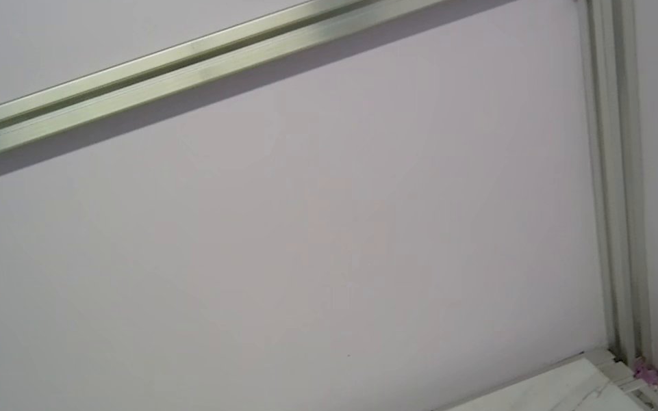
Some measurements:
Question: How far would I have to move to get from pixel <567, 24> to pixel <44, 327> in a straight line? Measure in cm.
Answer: around 54.2 cm

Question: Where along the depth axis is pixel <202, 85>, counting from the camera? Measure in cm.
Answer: around 37.1 cm

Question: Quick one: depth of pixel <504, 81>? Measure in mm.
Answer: around 427 mm

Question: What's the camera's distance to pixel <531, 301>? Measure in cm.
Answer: around 48.6 cm

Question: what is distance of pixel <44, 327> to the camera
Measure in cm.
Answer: around 42.8 cm

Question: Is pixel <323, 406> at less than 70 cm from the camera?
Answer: yes

